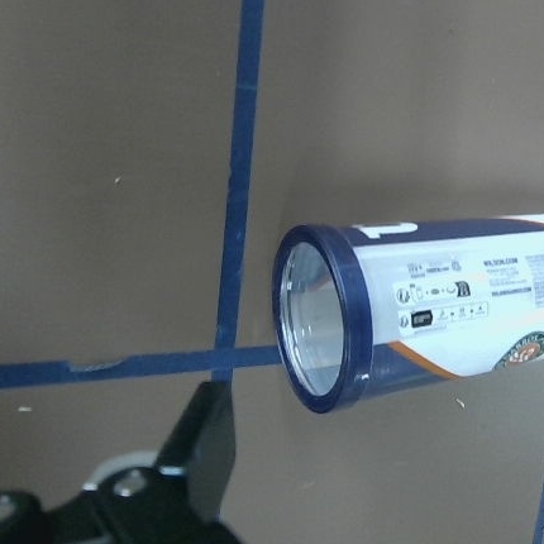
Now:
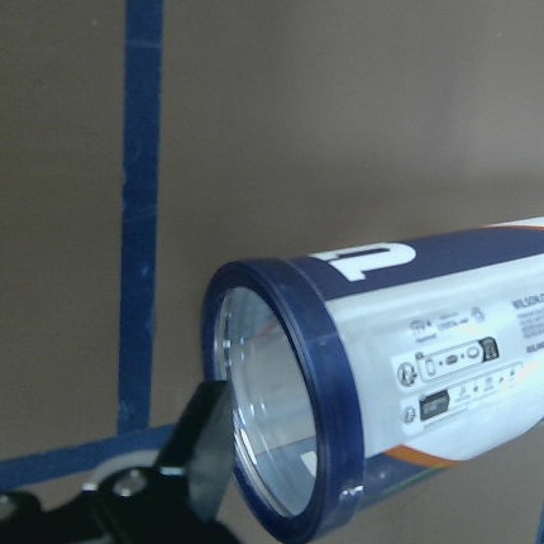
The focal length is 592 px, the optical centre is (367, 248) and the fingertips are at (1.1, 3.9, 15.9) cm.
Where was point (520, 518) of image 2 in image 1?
[524, 482]
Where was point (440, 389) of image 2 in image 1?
[426, 309]
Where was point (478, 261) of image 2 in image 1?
[460, 234]
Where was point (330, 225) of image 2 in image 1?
[367, 212]
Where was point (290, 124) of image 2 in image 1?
[338, 140]
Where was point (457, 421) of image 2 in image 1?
[438, 334]
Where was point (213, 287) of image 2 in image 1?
[282, 247]
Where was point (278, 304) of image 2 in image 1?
[324, 247]
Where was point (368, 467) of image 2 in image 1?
[375, 357]
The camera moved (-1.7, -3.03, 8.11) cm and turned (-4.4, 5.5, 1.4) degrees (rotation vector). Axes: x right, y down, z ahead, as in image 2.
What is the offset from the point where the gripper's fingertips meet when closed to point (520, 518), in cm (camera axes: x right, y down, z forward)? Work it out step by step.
Same point in image 1: (524, 482)
Lens distortion: small
Corrected for the turn = (524, 482) rotated by (4.4, -5.5, -1.4) degrees = (466, 424)
Parallax in y = 424 - 518 = -94 px
Pixels from centre = 424 - 248 = 176 px
Depth = (focal length × move down - pixels from centre × move ahead) / parallax = (592 × (-3.03) - 176 × 8.11) / (-94) = (-1793.76 - 1427.36) / (-94) = -3221.12 / (-94) = 34.3 cm
Right of the camera = (x - centre x) × depth / focal length = (520 - 367) × 34.3 / 592 = 8.9 cm
Down from the camera = (y - centre y) × depth / focal length = (518 - 248) × 34.3 / 592 = 15.6 cm
Offset = (right, down, depth) - fingertips = (8.9, 15.6, 34.3) - (1.1, 3.9, 15.9) = (7.8, 11.7, 18.4) cm
Between the fingers? no
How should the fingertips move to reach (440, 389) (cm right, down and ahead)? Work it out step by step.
Same point in image 1: (426, 309)
Lens distortion: small
Corrected for the turn = (426, 309) rotated by (4.4, -5.5, -1.4) degrees = (370, 262)
Parallax in y = 262 - 389 = -127 px
Pixels from centre = 262 - 248 = 14 px
Depth = (focal length × move down - pixels from centre × move ahead) / parallax = (592 × (-3.03) - 14 × 8.11) / (-127) = (-1793.76 - 113.54) / (-127) = -1907.3 / (-127) = 15.0 cm
Right of the camera = (x - centre x) × depth / focal length = (440 - 367) × 15.0 / 592 = 1.8 cm
Down from the camera = (y - centre y) × depth / focal length = (389 - 248) × 15.0 / 592 = 3.6 cm
Offset = (right, down, depth) - fingertips = (1.8, 3.6, 15.0) - (1.1, 3.9, 15.9) = (0.7, -0.3, -0.9) cm
Between the fingers? yes
